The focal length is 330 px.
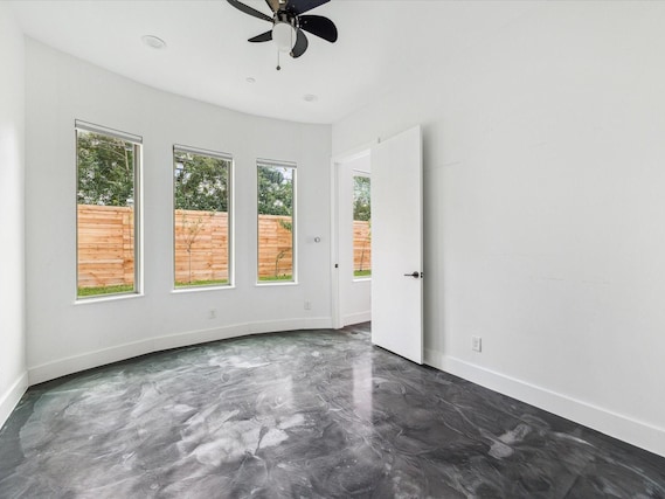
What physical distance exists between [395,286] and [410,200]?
936mm

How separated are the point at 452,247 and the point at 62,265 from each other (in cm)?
362

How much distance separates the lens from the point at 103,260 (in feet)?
11.3

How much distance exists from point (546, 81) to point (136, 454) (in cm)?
366

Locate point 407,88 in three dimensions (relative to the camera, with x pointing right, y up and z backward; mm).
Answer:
(794, 1712, -3549)

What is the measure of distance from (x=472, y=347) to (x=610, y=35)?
2.43 metres

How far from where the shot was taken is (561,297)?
236 centimetres

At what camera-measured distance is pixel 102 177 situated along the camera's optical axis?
11.3 ft

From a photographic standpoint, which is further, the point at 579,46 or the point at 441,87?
the point at 441,87

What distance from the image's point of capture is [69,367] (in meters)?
3.10

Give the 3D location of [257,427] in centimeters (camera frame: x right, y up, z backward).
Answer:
(-50, -119, -223)

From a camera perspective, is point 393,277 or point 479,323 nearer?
point 479,323

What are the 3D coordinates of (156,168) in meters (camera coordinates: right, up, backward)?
(-1.98, 0.90, -3.74)

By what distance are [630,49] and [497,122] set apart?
0.86m

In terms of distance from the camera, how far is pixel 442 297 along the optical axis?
3223mm

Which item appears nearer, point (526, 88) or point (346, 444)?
point (346, 444)

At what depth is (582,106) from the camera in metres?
2.25

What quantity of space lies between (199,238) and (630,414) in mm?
4204

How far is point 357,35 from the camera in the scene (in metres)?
2.76

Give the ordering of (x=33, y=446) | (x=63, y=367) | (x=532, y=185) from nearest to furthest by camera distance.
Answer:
(x=33, y=446)
(x=532, y=185)
(x=63, y=367)

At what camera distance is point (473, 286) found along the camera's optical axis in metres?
2.94

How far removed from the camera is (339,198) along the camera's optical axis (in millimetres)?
4762

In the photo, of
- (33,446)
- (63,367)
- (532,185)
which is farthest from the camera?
(63,367)
